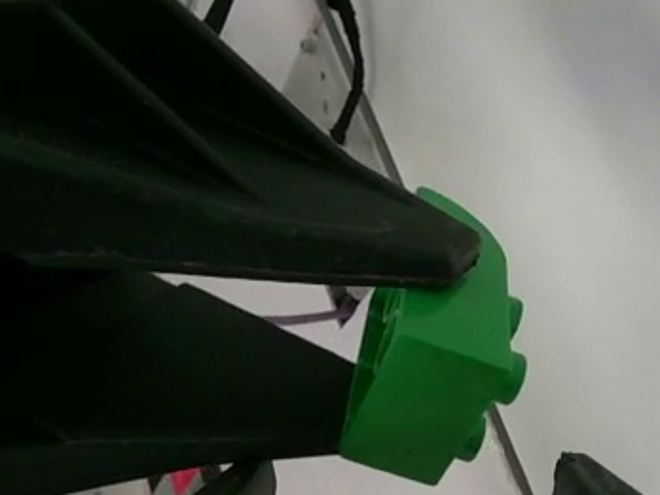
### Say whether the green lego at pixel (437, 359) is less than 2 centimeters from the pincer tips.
no

